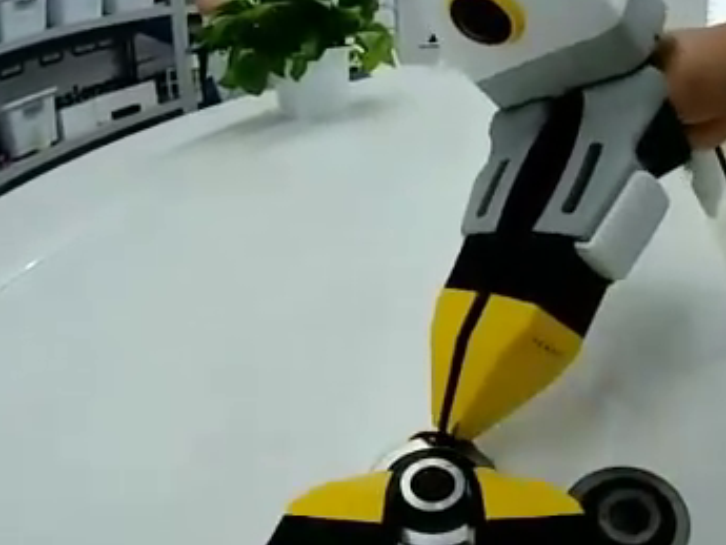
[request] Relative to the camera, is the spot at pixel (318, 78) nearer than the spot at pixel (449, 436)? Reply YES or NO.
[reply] NO
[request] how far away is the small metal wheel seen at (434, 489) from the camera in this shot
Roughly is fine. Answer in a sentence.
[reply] From where the picture was taken, the small metal wheel seen at (434, 489) is about 122 millimeters away.
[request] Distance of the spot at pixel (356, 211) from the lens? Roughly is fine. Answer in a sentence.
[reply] The spot at pixel (356, 211) is at a depth of 362 millimeters.
